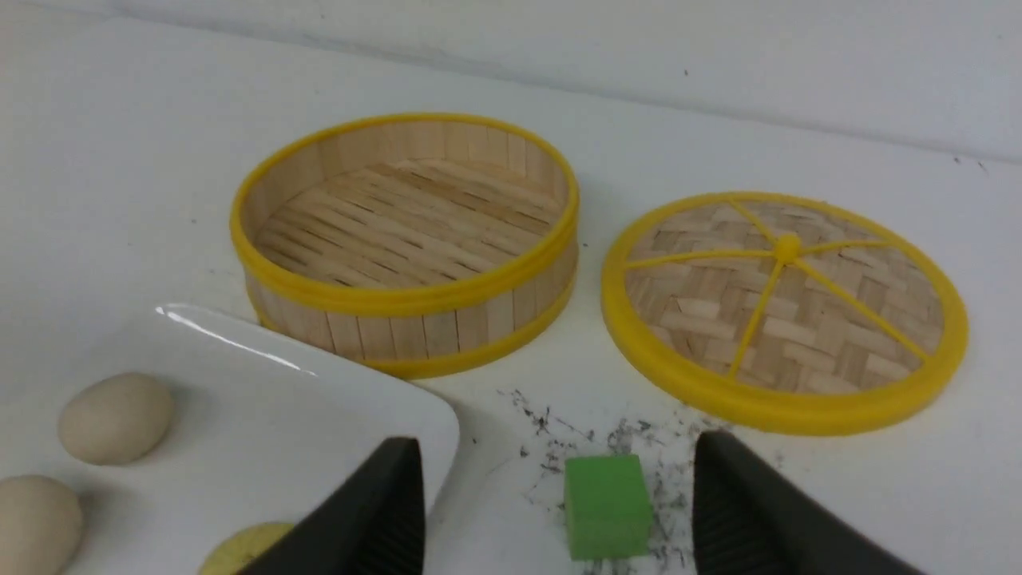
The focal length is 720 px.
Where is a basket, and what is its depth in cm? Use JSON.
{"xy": [406, 216], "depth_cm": 53.0}
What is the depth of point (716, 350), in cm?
42.4
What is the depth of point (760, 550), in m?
0.088
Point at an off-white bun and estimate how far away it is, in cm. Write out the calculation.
Pixel: (115, 418)
Edge pixels: (98, 383), (136, 459)
Size in pixels = sqrt((136 - 98)**2 + (459 - 383)**2) = 85 px
Actual size ~ 4.4 cm
Distance = focal length * actual size / size in pixels = 720 * 4.4 / 85 = 37.3 cm
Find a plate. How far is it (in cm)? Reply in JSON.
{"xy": [289, 412], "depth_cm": 41.3}
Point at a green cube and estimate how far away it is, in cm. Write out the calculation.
Pixel: (608, 508)
Edge pixels: (565, 510), (650, 504)
Size in pixels = sqrt((650 - 565)**2 + (510 - 504)**2) = 85 px
Actual size ~ 3.9 cm
Distance = focal length * actual size / size in pixels = 720 * 3.9 / 85 = 33.0 cm
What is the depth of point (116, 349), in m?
0.452
